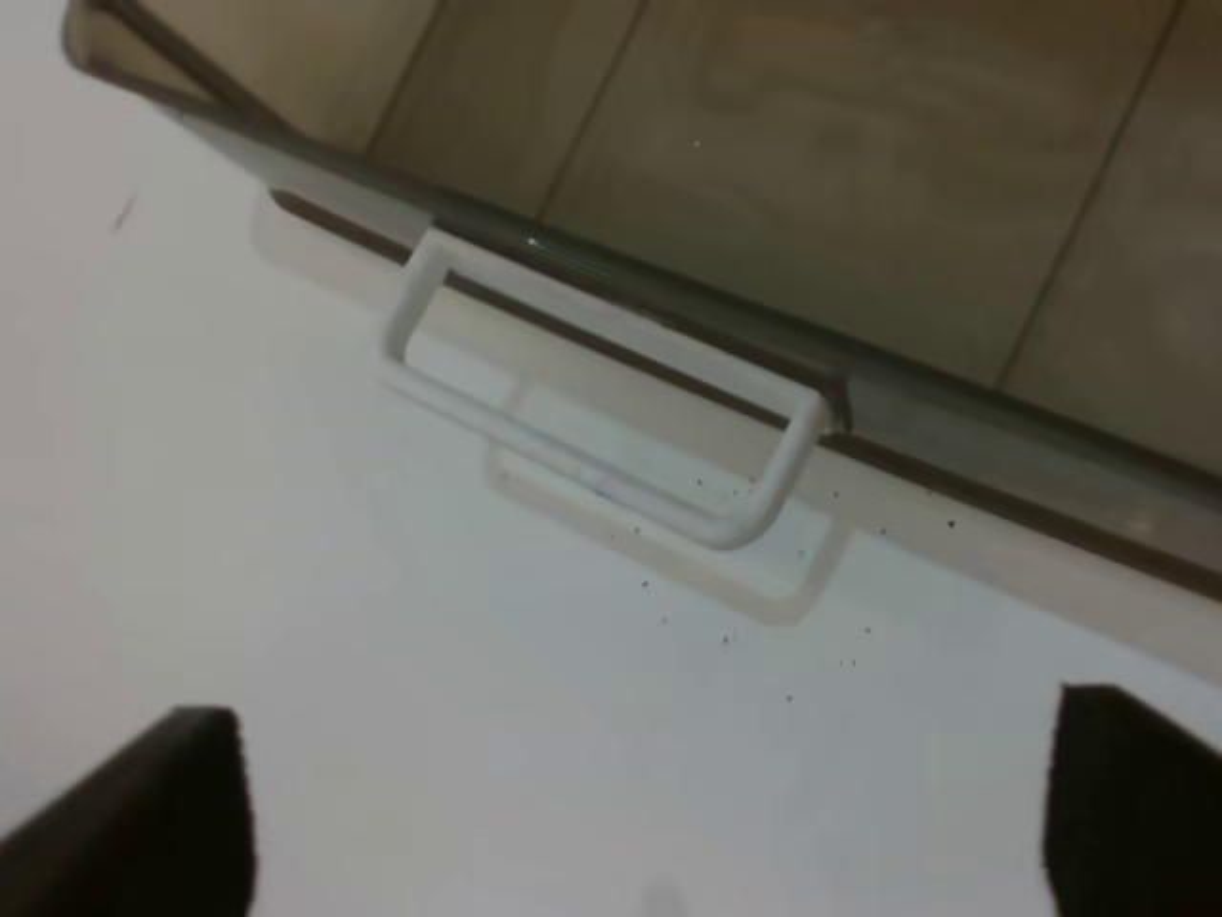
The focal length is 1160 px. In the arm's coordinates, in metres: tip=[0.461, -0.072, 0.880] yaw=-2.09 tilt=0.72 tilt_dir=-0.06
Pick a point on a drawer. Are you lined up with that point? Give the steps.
Drawer: at (860, 172)
Going straight down, the gripper lands at: (863, 747)
Gap right in the picture ≈ 0.007 m
Gap up in the picture ≈ 0.148 m
Picture right, in the arm's axes = (cos(yaw), sin(yaw)) = (cos(-2.09), sin(-2.09)) = (-0.496, -0.868)
Picture up, in the arm's axes = (-sin(yaw), cos(yaw)) = (0.868, -0.496)
Move = gap right · picture right + gap up · picture up = 0.007 · (-0.496, -0.868) + 0.148 · (0.868, -0.496) = (0.125, -0.079) m
New position = tip + move = (0.461, -0.072) + (0.125, -0.079) = (0.586, -0.151) m
Distance to move = √(0.125² + (-0.079)²) = 0.148 m
Lined up (within 0.02 m)? 0.148 ≥ 0.02, so no
